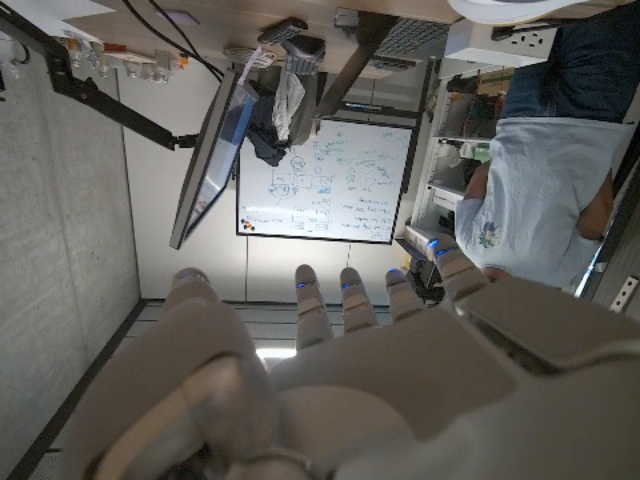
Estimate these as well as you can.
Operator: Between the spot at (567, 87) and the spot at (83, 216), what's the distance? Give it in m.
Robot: Roughly 2.283 m.
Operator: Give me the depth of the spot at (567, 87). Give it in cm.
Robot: About 112.2 cm from the camera.
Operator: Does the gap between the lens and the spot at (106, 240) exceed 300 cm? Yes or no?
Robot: no
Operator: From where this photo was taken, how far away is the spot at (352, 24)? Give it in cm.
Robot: Somewhere near 62.4 cm.
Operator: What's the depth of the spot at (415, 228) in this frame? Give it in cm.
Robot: 232.8 cm, roughly.
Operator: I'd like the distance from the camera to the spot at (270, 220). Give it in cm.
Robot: Approximately 213.2 cm.
